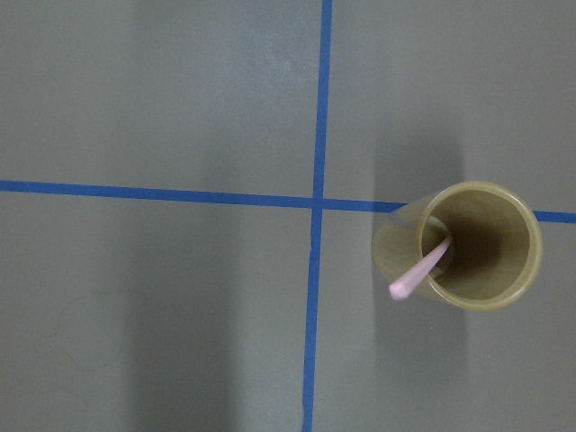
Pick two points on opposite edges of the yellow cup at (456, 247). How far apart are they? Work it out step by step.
Actual span ≈ 7.8 cm
Endpoints: (453, 304), (461, 183)
Span in pixels = √((461 − 453)² + (304 − 183)²) = 121 px
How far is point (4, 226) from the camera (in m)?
0.382
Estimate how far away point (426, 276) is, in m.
0.243
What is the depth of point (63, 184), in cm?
38.7
